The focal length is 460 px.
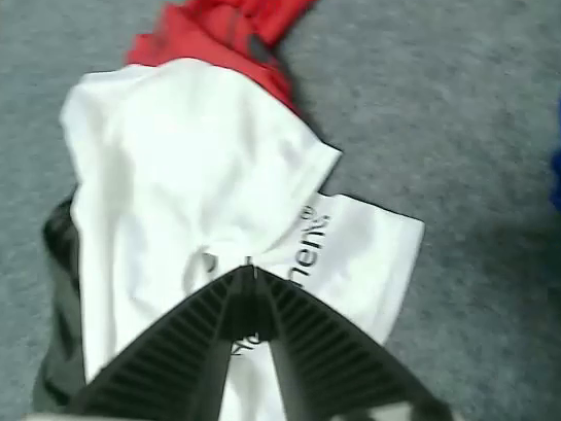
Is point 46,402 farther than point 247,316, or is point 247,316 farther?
point 46,402

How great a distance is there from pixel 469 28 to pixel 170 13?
22.8 centimetres

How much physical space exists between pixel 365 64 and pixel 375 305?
0.607ft

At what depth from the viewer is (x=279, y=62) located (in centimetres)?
38.2

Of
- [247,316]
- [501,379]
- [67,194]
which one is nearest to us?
[247,316]

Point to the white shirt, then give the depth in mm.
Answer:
(191, 167), 315 mm

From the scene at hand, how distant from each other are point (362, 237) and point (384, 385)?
0.723ft

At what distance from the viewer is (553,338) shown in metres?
0.26

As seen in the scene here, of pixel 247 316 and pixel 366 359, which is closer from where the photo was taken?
pixel 366 359

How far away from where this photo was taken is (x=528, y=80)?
0.32 metres

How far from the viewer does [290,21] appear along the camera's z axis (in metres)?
0.38

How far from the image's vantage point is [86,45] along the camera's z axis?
0.47 m

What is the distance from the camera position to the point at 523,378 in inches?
10.26

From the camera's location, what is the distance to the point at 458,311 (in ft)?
0.93

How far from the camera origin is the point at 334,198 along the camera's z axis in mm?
323

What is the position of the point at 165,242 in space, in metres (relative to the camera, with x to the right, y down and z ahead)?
(-0.073, 0.020, 0.296)

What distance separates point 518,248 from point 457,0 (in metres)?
0.20

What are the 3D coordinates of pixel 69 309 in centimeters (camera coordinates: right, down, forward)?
(-14.5, 6.8, 32.4)
